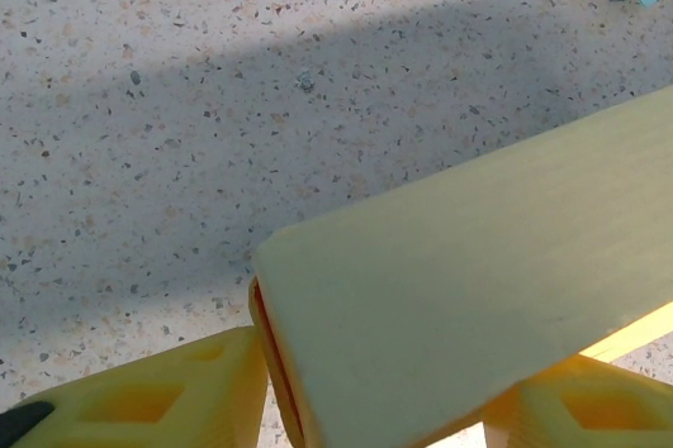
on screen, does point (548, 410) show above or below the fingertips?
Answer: below
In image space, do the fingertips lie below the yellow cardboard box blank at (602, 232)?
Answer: yes
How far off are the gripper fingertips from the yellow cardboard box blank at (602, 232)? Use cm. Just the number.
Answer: 4.8
